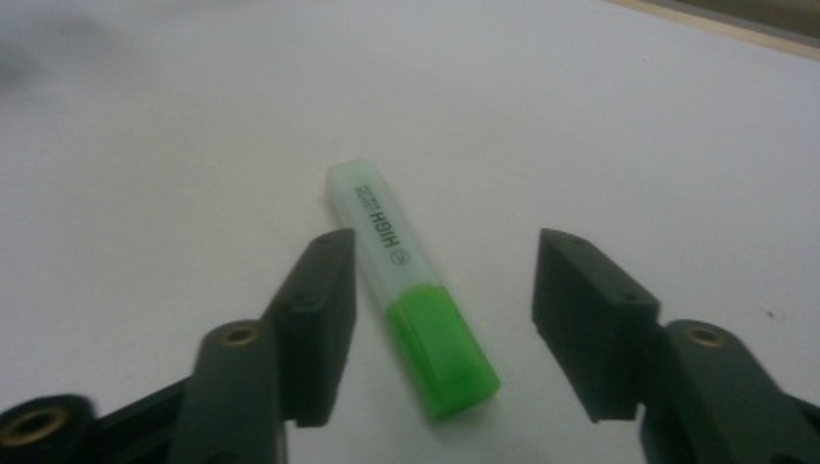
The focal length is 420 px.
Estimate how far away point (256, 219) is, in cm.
19.2
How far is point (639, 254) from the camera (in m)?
0.186
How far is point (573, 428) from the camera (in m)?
0.136
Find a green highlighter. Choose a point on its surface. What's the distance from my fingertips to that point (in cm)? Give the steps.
Where the fingertips would meet: pixel (442, 256), depth ≈ 11.2 cm
Green highlighter: pixel (412, 285), depth ≈ 15.8 cm
Forward = object depth - fingertip depth = 15.8 - 11.2 = 4.6 cm
Right of the fingertips ≈ -0.7 cm
Down from the fingertips ≈ 1.3 cm
Total distance = √(forward² + right² + down²) = √(4.6² + (-0.7)² + 1.3²) = 4.8 cm
